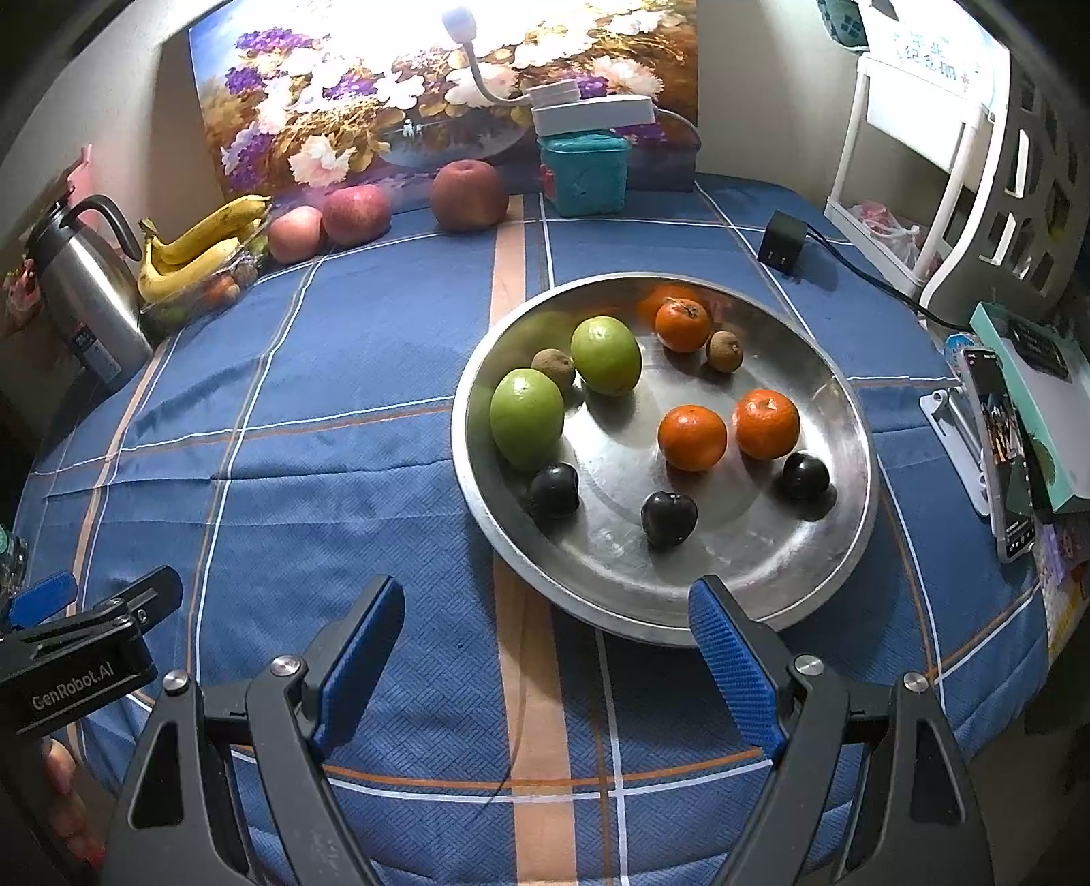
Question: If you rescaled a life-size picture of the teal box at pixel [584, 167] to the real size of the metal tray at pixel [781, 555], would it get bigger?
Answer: yes

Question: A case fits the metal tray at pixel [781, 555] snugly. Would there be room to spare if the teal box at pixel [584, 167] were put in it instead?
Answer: yes

